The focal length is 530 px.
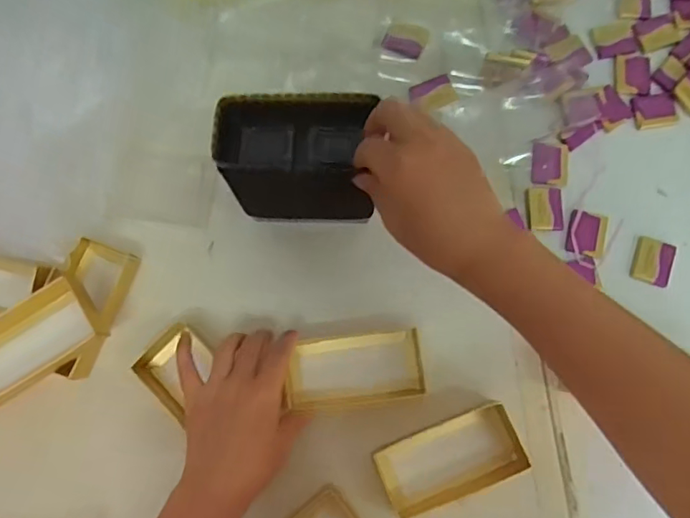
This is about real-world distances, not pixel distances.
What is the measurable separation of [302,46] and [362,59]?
61mm

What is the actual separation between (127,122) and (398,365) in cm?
31.4

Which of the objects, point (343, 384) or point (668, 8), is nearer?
point (343, 384)

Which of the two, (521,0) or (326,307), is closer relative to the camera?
(326,307)

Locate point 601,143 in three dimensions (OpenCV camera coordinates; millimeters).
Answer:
(242, -109, 505)

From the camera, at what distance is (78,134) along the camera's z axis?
0.43 metres

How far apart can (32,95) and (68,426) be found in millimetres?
282

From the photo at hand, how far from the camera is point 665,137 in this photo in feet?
1.65

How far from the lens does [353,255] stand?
0.47m

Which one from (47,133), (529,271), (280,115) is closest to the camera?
(529,271)

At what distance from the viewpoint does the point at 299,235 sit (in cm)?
47.6

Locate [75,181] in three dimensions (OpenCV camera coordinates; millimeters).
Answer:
(-223, -64, 438)

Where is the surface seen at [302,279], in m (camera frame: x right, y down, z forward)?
(-0.038, 0.018, 0.476)

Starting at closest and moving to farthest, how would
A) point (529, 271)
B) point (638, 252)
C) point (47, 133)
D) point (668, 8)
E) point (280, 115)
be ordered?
1. point (529, 271)
2. point (280, 115)
3. point (47, 133)
4. point (638, 252)
5. point (668, 8)

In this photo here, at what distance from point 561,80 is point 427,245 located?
302 millimetres

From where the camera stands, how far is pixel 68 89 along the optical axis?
41.8 centimetres

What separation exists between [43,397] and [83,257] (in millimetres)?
128

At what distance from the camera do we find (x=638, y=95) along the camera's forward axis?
0.51 m

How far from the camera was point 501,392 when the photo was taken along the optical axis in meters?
0.46

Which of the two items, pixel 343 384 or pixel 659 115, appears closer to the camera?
pixel 343 384

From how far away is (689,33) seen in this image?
52.6cm

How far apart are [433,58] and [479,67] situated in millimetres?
45

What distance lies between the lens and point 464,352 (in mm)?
466
